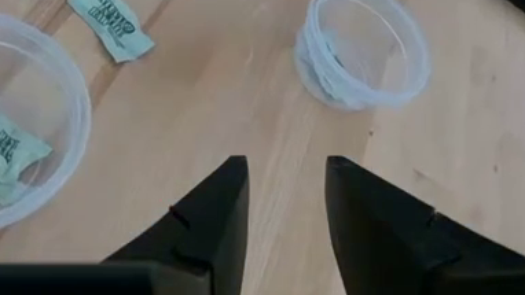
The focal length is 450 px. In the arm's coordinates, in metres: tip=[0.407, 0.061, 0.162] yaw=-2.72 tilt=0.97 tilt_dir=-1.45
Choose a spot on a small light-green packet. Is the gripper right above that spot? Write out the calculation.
Small light-green packet: at (96, 3)
Spot straight below the gripper: (139, 278)
Error right in the image ≈ -0.052 m
Error up in the image ≈ 0.169 m
Image right, in the arm's axes = (cos(yaw), sin(yaw)) = (cos(-2.72), sin(-2.72)) = (-0.912, -0.409)
Image up, in the arm's axes = (-sin(yaw), cos(yaw)) = (0.409, -0.912)
Move = error right × image right + error up × image up = -0.052 × (-0.912, -0.409) + 0.169 × (0.409, -0.912) = (0.117, -0.133) m
Target = tip + move = (0.407, 0.061) + (0.117, -0.133) = (0.524, -0.072) m
Distance to move = √(0.117² + (-0.133)²) = 0.177 m
Lined up (within 0.02 m)? 0.177 ≥ 0.02, so no
